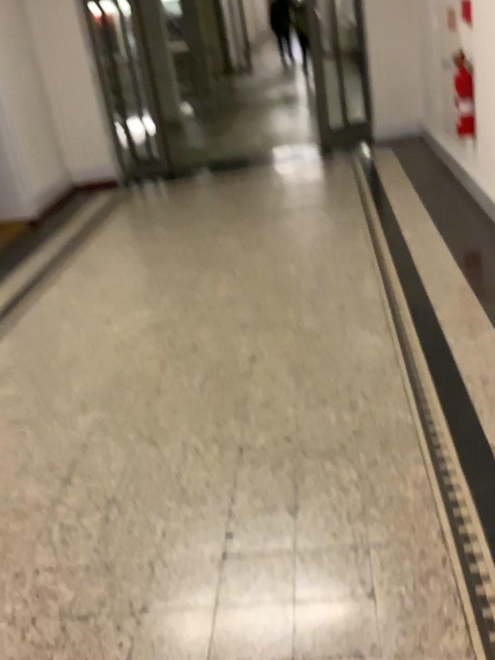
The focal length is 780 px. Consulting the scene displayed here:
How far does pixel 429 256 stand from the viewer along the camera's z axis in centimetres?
403

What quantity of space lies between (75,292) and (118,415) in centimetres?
153

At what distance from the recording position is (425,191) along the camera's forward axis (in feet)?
16.5

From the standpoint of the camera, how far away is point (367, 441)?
2.59 m

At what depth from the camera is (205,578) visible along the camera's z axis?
2.01 m

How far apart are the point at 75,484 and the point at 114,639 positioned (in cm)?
82

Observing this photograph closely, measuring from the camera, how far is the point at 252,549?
2.11 m

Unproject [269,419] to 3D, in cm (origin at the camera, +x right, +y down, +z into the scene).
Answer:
(8, 33, 282)

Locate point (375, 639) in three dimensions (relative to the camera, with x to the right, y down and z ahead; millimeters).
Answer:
(290, 704, 1736)

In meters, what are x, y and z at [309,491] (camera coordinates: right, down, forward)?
(0.19, 0.49, 2.35)

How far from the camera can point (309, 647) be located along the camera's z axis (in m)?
1.74

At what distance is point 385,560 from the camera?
1964 millimetres

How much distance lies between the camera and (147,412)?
3024 mm

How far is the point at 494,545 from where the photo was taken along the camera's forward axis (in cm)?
200

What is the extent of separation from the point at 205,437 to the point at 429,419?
2.56ft
